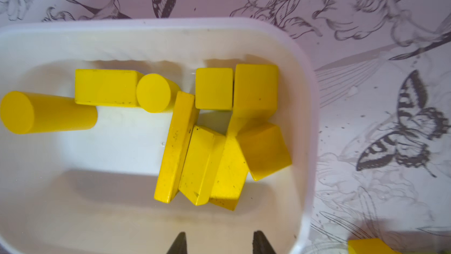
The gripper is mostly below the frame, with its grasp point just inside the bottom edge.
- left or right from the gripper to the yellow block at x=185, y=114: Left.
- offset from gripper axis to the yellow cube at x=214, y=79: Left: 0.5 cm, up: 6.3 cm.
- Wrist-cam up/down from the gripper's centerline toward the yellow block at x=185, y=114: Up.
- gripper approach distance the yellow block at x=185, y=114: 8.1 cm.
